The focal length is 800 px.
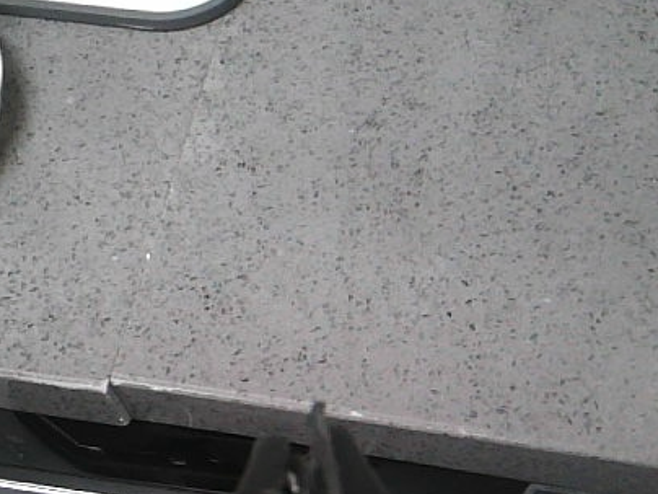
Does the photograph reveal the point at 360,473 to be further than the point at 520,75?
No

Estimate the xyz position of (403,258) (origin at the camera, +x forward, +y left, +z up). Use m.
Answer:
(0.335, -0.031, -0.005)

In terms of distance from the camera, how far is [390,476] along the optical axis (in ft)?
1.219

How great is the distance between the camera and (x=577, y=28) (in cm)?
40.8

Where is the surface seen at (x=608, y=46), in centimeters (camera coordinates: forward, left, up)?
(40.0, -13.4, 9.6)

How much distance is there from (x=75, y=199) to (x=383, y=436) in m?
0.170

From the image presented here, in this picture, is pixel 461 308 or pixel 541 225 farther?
pixel 541 225

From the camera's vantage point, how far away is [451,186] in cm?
35.5

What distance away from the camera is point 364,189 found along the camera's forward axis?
35.5cm

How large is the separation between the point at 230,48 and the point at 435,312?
0.176 metres

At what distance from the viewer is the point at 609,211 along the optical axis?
347mm

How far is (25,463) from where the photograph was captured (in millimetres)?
498

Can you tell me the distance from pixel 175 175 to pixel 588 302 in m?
0.184

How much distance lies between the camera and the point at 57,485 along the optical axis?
52.9cm

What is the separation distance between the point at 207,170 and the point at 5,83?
11.7cm

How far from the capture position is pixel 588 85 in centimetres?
38.6

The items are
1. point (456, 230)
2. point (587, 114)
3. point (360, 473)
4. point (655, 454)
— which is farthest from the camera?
point (587, 114)

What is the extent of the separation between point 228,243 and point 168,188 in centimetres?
4.2

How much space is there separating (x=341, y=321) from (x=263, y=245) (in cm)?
4.9

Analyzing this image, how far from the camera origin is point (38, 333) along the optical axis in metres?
0.317

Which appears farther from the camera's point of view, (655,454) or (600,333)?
(600,333)

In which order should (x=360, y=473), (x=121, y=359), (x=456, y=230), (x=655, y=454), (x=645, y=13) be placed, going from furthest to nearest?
(x=645, y=13), (x=456, y=230), (x=121, y=359), (x=655, y=454), (x=360, y=473)

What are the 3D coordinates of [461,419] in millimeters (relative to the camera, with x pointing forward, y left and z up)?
(297, -49, -64)
